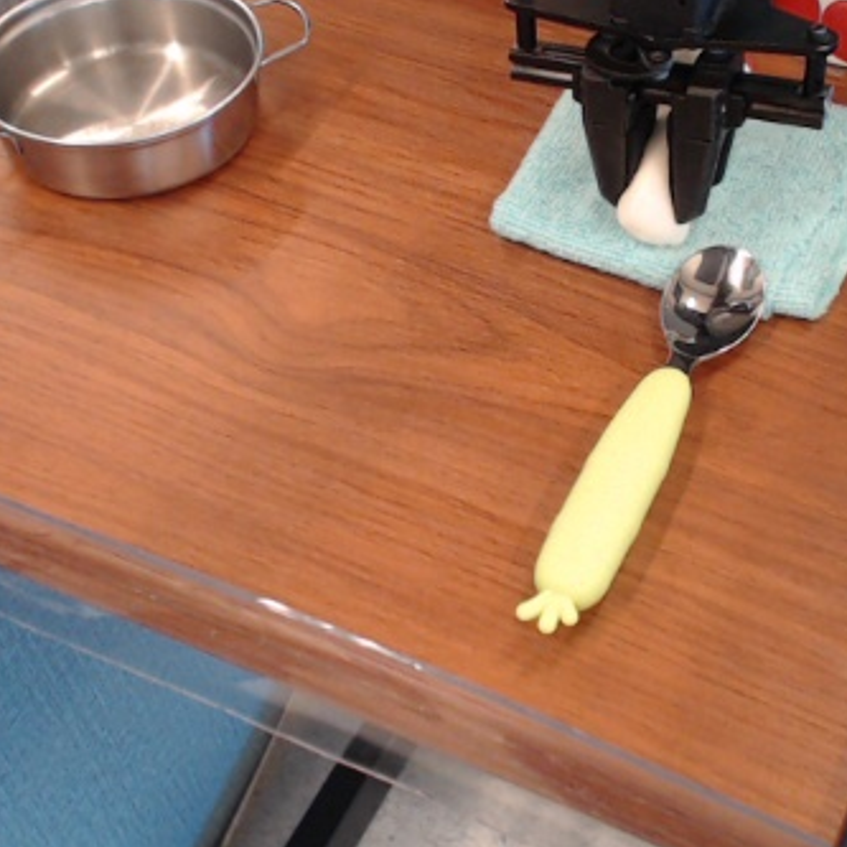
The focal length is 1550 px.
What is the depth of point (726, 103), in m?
0.459
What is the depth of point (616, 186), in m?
0.494
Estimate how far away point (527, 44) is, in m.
0.484
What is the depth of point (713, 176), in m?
0.478
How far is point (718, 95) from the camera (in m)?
0.457
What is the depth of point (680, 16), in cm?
44.8
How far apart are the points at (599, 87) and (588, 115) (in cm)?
1.1
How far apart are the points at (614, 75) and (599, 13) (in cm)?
1.9
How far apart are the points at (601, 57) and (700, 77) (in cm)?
3.2
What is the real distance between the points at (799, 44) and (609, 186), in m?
0.081
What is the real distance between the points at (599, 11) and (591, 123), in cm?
3.5
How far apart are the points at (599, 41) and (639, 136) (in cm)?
4.0
